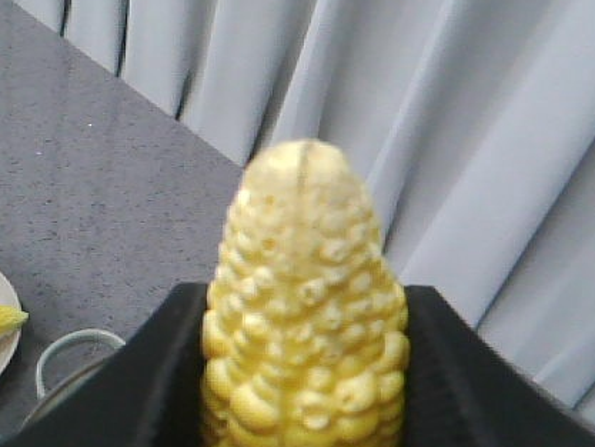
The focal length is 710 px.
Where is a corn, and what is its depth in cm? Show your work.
Position in the image: (306, 347)
Edges: (203, 332), (403, 332)
Span in the image = 403 − 203 = 200 px
Actual span ≈ 3.0 cm
Distance from the camera = focal length × actual span ÷ span in the image = 710 × 3.0 ÷ 200 = 10.7 cm
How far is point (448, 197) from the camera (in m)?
0.73
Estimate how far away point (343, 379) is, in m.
0.10
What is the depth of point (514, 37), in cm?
63.1
